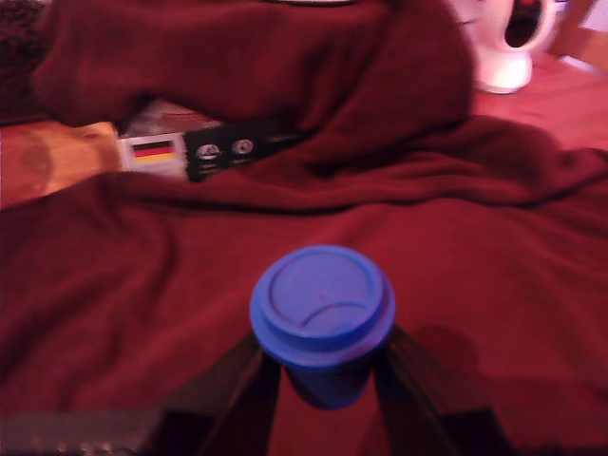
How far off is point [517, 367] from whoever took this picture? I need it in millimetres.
240
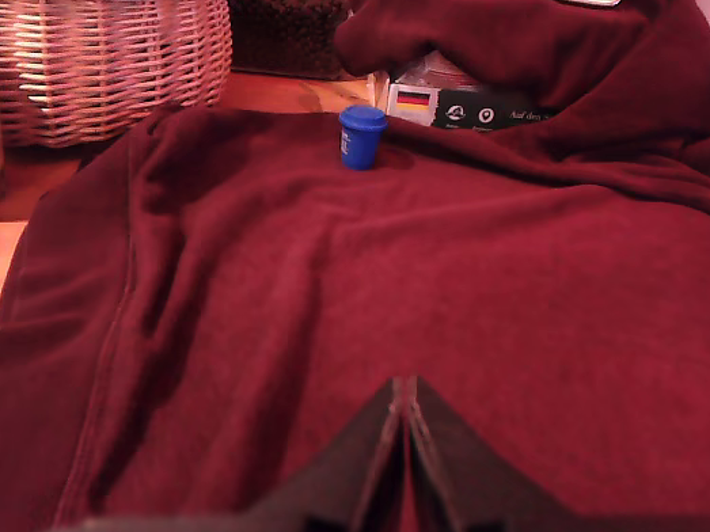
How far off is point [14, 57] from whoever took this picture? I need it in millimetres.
412
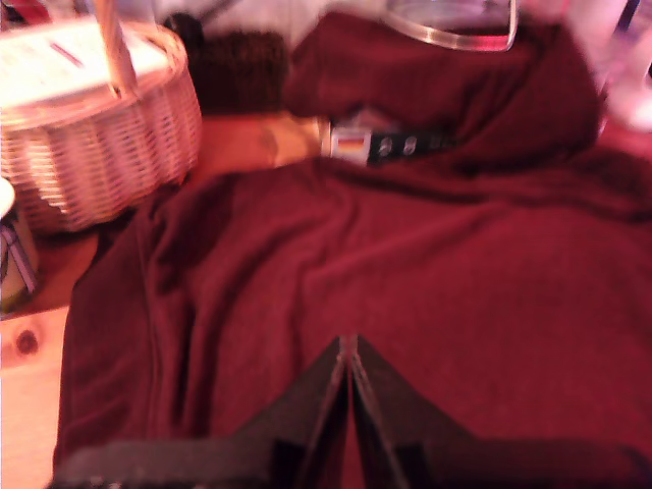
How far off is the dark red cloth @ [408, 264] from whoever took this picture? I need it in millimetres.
398
